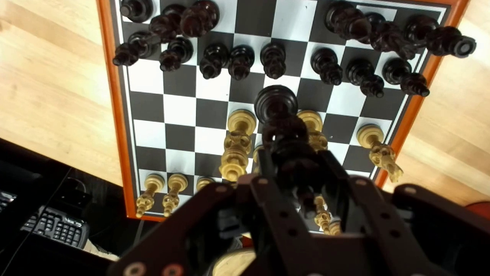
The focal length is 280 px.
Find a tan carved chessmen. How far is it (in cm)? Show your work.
Pixel: (237, 142)
Endpoints: (223, 142), (250, 148)
Span in the image = √((250 - 223)² + (148 - 142)²) = 28 px
True span ≈ 3.0 cm
Depth = focal length × true span / span in the image = 280 × 3.0 / 28 = 30.0 cm
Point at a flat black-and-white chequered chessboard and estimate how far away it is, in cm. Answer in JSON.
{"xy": [179, 110], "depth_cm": 34.7}
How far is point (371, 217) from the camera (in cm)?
9.5
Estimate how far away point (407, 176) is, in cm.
39.8
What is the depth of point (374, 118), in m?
0.336
